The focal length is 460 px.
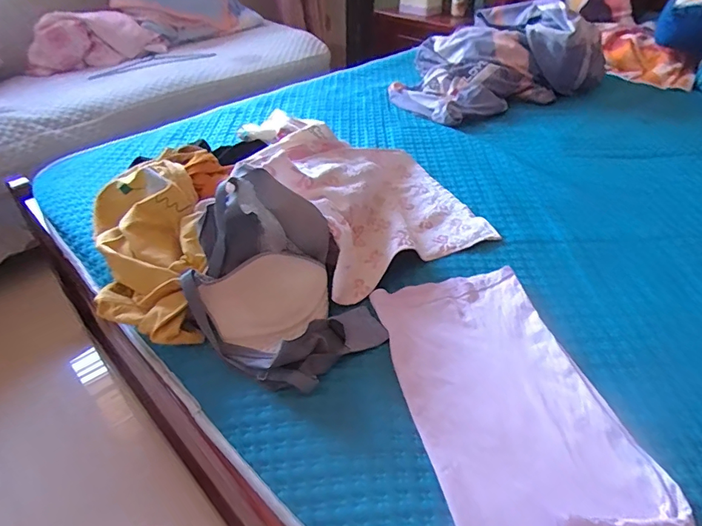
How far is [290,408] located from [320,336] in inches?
3.71

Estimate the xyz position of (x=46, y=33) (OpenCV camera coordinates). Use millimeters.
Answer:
(-928, -702, 1393)

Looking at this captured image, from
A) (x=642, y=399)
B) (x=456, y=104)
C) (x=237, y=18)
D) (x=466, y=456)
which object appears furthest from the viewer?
(x=237, y=18)

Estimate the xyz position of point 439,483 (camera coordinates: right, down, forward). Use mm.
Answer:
(87, 216, 448)

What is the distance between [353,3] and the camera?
8.478 ft

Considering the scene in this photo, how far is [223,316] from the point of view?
1.939 feet

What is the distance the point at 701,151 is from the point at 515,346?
0.812 meters

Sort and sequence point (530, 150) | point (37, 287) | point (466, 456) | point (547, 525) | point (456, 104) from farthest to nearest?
point (37, 287) → point (456, 104) → point (530, 150) → point (466, 456) → point (547, 525)

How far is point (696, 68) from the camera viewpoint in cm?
132.2

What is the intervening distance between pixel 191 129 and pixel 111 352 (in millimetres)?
555

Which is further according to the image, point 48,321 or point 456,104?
point 48,321

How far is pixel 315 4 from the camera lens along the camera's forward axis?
228.5 centimetres

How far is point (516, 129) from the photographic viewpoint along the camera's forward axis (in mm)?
1101

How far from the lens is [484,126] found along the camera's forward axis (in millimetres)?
1113

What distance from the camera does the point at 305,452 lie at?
0.486 metres

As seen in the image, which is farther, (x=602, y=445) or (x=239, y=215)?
(x=239, y=215)

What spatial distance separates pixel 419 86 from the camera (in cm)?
128.8

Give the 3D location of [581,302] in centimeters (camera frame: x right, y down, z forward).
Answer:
(33.0, 5.6, 65.3)

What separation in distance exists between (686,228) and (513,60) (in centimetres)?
63.2

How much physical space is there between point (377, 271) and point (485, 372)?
8.50 inches

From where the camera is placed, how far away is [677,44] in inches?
52.24

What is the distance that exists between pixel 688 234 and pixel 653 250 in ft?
0.280

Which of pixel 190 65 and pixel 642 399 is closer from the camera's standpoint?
pixel 642 399
